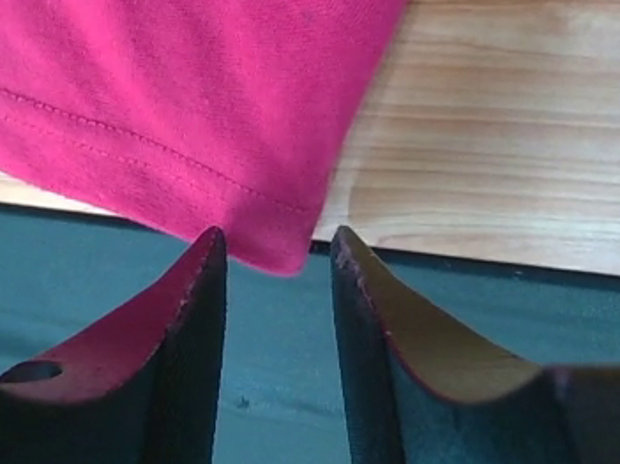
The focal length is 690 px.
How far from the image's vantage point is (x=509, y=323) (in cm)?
15.6

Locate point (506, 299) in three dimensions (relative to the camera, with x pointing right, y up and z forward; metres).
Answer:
(0.043, -0.014, 0.153)

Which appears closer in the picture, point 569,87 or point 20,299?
point 569,87

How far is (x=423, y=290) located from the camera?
0.158 m

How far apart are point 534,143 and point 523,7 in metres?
0.027

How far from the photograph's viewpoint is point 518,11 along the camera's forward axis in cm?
11.3

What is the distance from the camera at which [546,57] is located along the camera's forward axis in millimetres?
117

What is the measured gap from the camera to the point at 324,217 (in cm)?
15.4

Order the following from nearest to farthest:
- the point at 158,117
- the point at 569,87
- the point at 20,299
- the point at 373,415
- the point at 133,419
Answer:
1. the point at 133,419
2. the point at 373,415
3. the point at 569,87
4. the point at 158,117
5. the point at 20,299

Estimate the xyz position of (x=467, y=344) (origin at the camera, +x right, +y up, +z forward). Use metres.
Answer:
(0.020, -0.014, 0.090)

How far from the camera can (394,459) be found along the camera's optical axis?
74 millimetres

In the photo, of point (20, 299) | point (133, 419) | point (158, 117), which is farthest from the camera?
point (20, 299)

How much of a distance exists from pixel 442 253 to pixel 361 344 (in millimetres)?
53

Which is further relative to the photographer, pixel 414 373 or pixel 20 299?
pixel 20 299

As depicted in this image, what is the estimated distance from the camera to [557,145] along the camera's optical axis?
12.7 cm

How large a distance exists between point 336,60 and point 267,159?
0.090ft

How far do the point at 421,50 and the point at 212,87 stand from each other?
0.138 ft

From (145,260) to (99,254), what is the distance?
0.014 metres

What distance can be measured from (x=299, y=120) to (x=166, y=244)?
57 mm

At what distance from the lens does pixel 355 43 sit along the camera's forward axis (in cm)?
12.2

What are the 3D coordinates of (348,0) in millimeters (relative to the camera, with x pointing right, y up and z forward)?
(7, 41, 117)

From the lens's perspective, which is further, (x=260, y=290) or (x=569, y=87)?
(x=260, y=290)

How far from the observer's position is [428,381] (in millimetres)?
73
